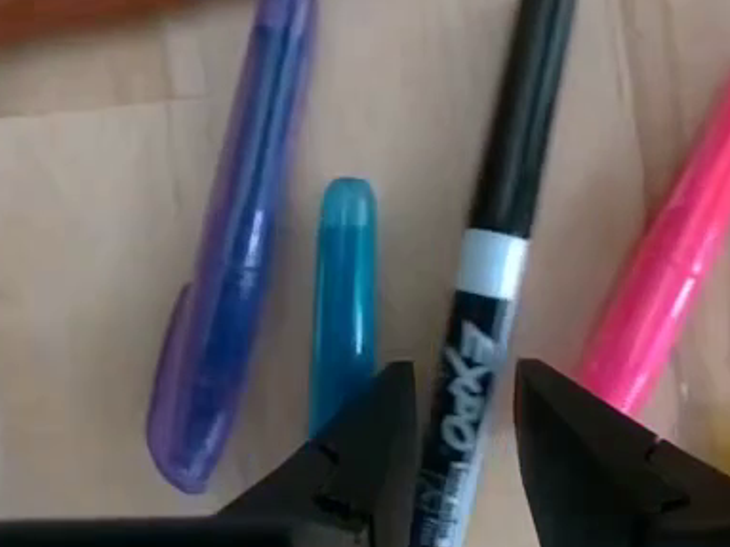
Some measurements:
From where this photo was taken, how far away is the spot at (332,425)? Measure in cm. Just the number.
8.0

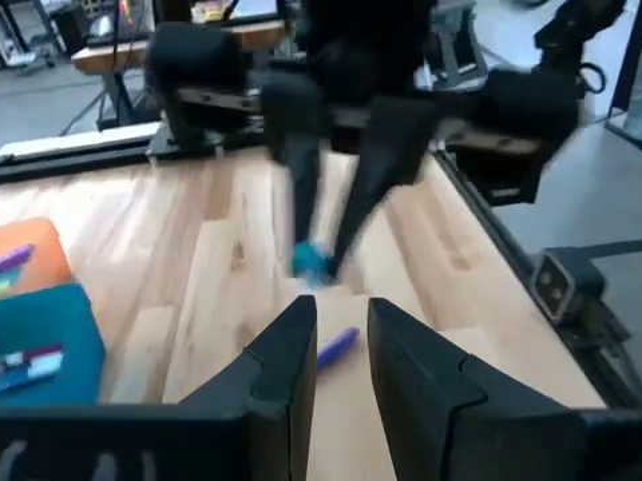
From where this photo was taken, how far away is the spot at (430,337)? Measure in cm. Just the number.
8.2

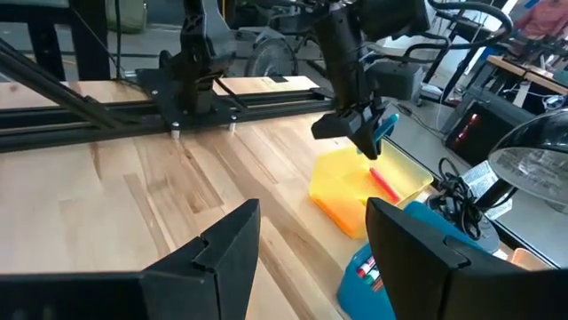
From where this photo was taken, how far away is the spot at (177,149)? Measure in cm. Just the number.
45.6

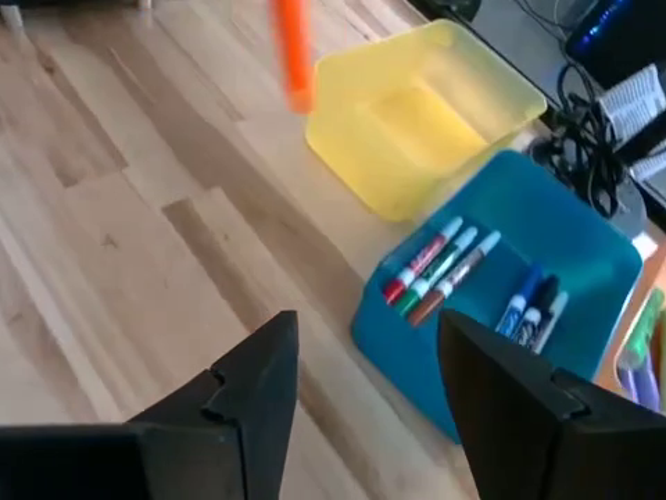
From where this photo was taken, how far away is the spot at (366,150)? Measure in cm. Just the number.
31.9

